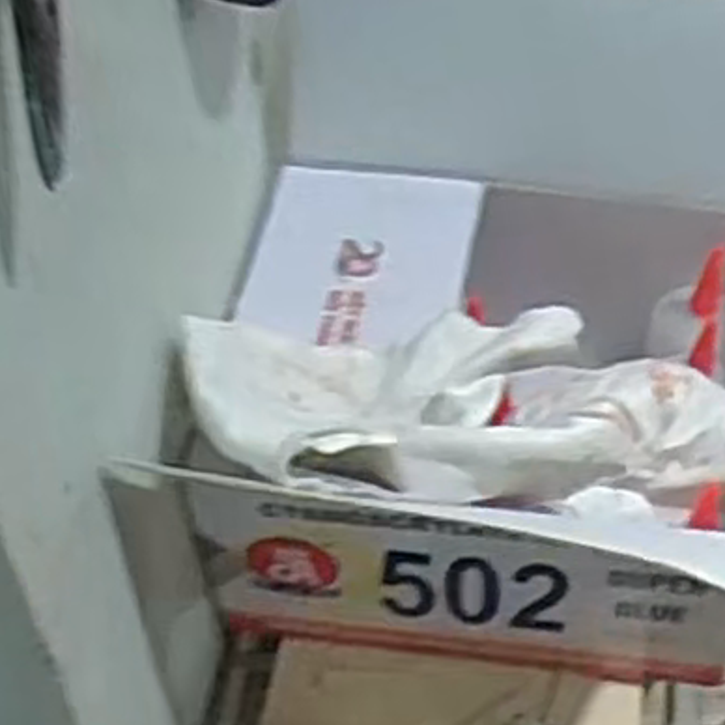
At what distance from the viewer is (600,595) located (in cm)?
65.7

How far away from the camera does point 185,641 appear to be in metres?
0.680

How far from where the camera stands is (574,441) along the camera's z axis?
0.602 meters

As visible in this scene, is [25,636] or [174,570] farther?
[174,570]

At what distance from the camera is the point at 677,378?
0.639m

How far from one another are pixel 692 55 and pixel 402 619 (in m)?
0.403

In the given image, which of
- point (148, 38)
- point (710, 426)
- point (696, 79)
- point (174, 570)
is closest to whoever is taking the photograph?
point (148, 38)

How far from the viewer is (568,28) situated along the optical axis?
2.611 feet

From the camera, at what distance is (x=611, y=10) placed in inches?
31.33

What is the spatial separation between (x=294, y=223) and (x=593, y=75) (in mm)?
217

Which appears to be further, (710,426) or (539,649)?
(539,649)

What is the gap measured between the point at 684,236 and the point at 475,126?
6.76 inches

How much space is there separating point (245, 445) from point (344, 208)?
256 mm

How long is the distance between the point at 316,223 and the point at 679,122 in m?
0.284

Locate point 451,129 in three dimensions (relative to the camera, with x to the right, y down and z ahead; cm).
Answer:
(5.7, -14.4, 87.2)

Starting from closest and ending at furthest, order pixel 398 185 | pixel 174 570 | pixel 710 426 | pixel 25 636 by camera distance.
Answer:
pixel 25 636
pixel 710 426
pixel 174 570
pixel 398 185

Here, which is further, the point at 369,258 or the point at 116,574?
the point at 369,258

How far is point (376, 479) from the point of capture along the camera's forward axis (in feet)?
1.957

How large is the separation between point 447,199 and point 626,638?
0.857ft

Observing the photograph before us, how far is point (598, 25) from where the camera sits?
802 millimetres

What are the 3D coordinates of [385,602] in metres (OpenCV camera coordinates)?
(0.012, 0.125, 0.702)

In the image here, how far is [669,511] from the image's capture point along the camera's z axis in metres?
0.652

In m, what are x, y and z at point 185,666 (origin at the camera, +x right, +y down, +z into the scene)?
(-0.089, 0.153, 0.686)
